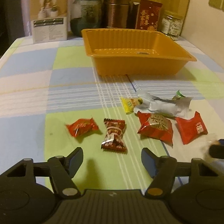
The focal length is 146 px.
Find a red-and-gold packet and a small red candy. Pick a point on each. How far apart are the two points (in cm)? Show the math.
Red-and-gold packet: pixel (155, 126), depth ≈ 20.2 cm
Small red candy: pixel (82, 126), depth ≈ 19.7 cm
Gap across the image ≈ 10.2 cm
Depth gap = 20.2 − 19.7 = 0.5 cm
Straight-line distance = √(gap across the image² + depth gap²) = √(10.2² + 0.5²) = 10.2 cm
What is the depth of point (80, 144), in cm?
19.7
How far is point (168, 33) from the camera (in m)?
0.561
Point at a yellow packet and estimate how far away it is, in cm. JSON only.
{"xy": [131, 104], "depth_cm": 24.8}
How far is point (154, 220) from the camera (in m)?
0.042
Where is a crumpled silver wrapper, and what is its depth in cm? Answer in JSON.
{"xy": [163, 106], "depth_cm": 23.8}
